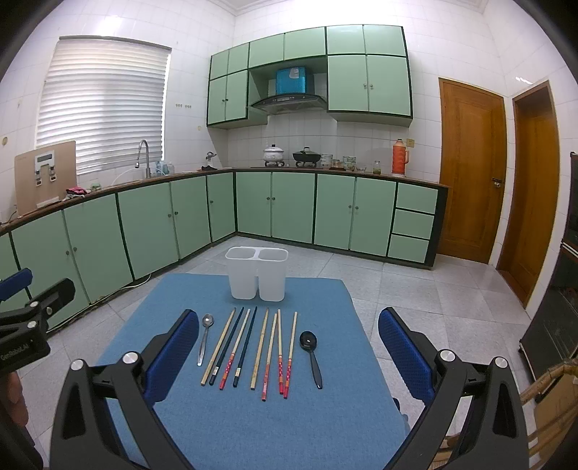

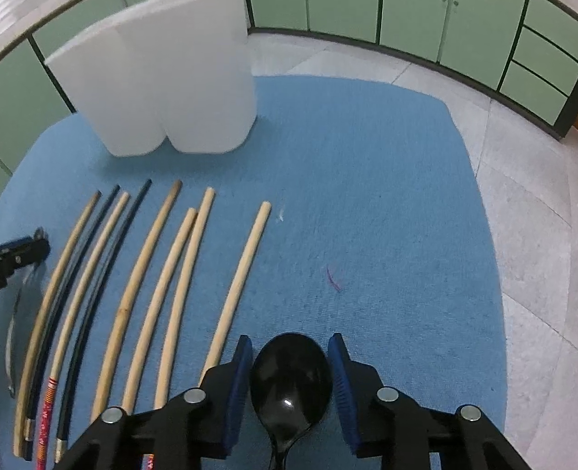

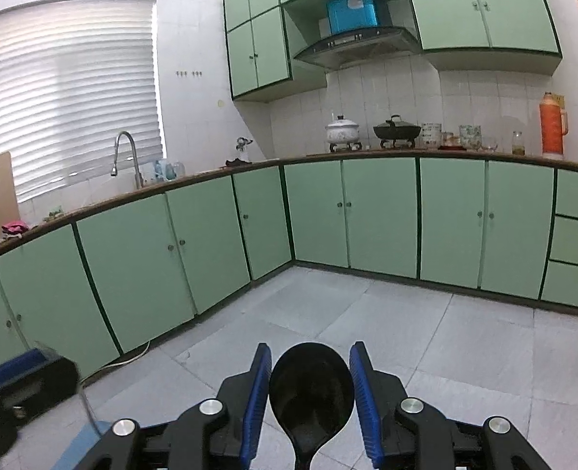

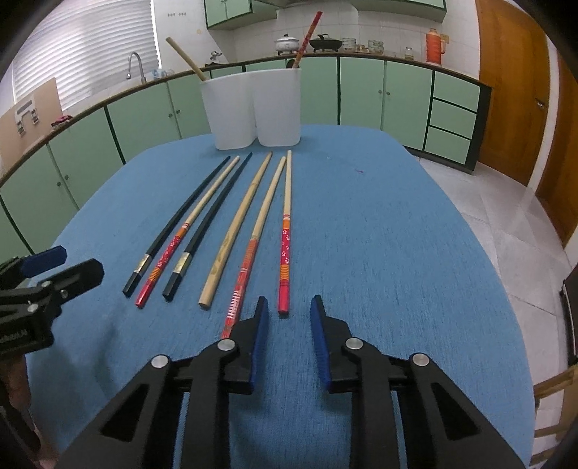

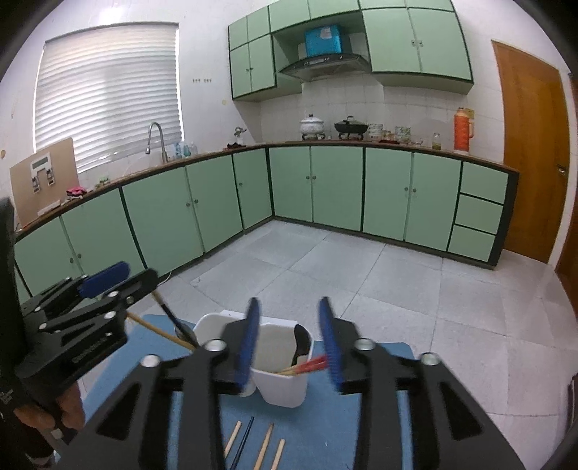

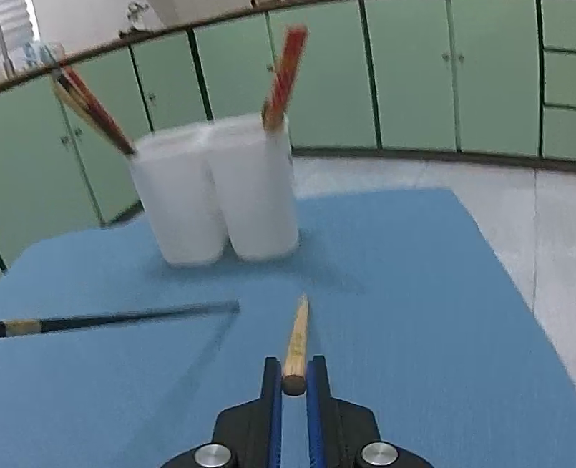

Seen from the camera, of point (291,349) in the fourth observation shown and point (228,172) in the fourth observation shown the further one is point (228,172) in the fourth observation shown.
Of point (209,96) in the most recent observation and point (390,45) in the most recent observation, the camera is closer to point (390,45) in the most recent observation.
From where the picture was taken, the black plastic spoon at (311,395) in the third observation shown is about 0.091 metres away.
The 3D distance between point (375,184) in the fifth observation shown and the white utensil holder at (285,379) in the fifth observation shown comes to 1.588 metres.
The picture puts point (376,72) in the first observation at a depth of 1.421 metres.
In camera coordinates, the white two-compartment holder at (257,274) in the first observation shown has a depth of 0.538 metres.
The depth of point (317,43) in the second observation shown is 1.458 metres.
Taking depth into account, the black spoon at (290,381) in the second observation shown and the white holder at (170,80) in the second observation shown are 0.173 metres apart.
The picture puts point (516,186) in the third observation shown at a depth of 1.084 metres.
